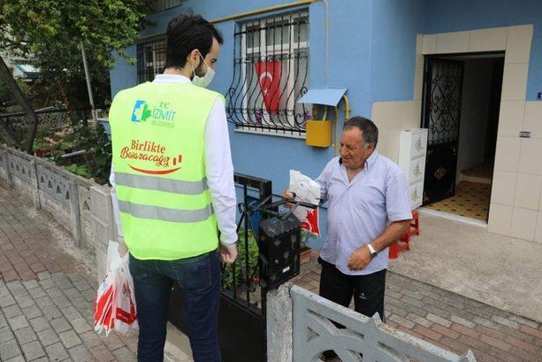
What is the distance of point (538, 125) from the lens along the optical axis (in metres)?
4.86

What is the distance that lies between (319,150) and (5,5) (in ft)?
15.7

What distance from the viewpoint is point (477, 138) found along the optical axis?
826 centimetres

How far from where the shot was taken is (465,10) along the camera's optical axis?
5307mm

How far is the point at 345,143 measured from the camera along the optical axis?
2.54 m

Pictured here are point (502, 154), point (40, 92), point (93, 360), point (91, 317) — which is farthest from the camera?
point (40, 92)

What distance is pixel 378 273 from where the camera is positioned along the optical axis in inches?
105

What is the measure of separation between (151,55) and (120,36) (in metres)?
2.47

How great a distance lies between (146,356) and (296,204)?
1.21 metres

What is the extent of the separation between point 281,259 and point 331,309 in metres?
0.39

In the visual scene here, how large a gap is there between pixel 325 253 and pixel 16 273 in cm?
368

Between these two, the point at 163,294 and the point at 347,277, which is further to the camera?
the point at 347,277

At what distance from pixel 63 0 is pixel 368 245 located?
17.7 ft

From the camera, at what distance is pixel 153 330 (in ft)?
7.29

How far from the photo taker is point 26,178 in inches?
283

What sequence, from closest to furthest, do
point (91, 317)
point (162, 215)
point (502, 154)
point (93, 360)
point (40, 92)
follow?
point (162, 215), point (93, 360), point (91, 317), point (502, 154), point (40, 92)

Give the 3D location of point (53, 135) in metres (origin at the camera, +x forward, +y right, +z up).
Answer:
(11.31, -5.89, 1.22)

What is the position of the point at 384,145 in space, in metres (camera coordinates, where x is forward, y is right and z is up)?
(5.42, 1.48, 0.46)

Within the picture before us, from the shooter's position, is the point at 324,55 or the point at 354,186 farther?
the point at 324,55

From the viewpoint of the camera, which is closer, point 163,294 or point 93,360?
point 163,294

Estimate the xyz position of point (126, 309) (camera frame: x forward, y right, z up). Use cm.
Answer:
(254, -88, -78)

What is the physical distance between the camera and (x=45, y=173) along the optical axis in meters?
6.24

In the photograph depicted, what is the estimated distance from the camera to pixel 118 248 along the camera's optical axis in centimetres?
260
